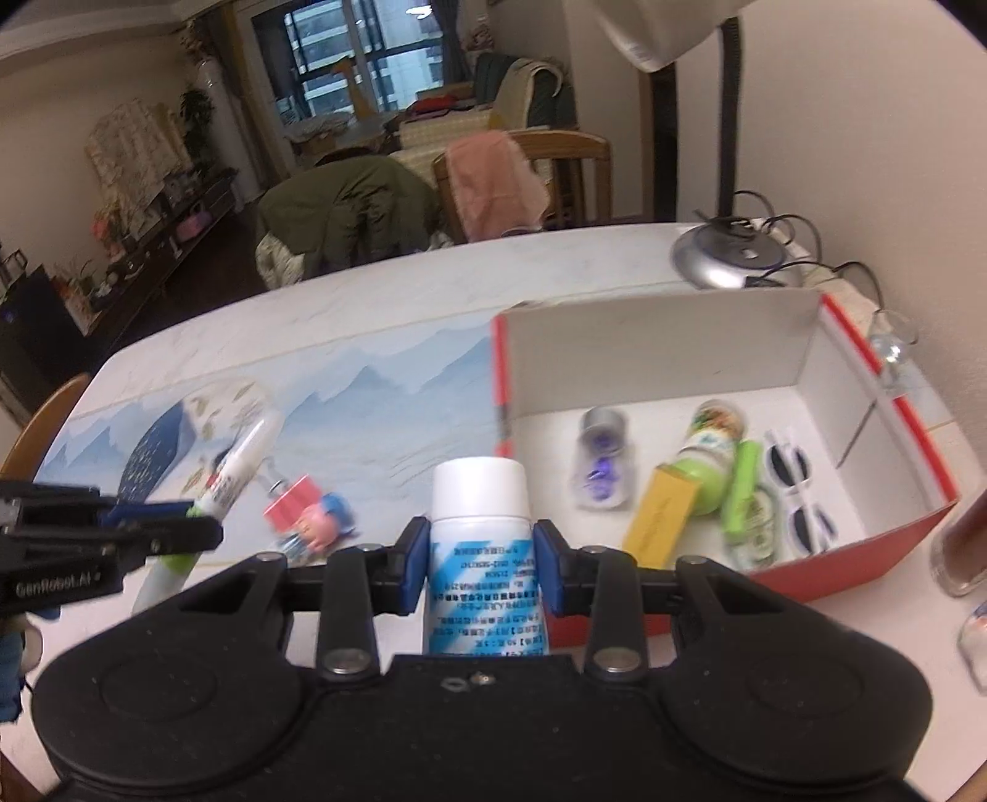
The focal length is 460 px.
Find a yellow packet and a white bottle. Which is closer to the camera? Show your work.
Yellow packet: at (664, 512), depth ≈ 26.5 cm
White bottle: at (480, 543), depth ≈ 12.2 cm
Compare the depths: 12.2 < 26.5
Answer: white bottle
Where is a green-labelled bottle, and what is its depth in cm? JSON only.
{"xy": [710, 457], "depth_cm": 29.0}
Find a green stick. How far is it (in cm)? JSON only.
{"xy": [741, 488], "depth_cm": 28.0}
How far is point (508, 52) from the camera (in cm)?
265.9
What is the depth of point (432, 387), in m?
0.454
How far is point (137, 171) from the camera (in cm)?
247.5
